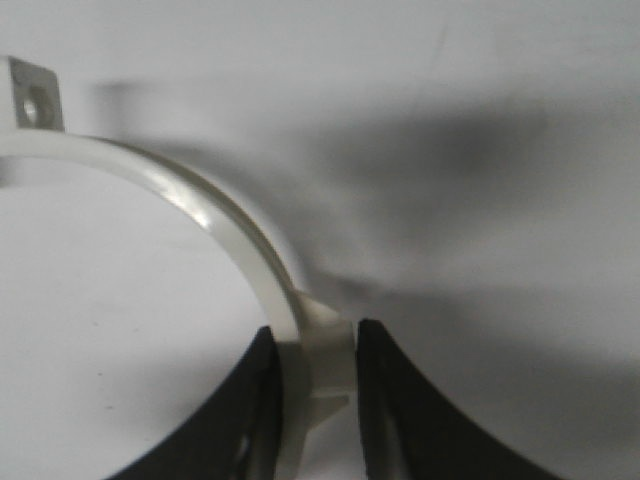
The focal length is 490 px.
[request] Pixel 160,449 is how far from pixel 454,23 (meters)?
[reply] 0.123 meters
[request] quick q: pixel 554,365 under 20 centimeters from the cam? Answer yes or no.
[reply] Yes
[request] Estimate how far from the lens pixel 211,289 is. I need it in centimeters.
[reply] 14.3 centimeters
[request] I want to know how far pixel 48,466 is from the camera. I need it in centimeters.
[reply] 15.0 centimeters
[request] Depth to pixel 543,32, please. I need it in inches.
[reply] 5.2 inches
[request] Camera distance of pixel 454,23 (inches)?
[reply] 5.3 inches
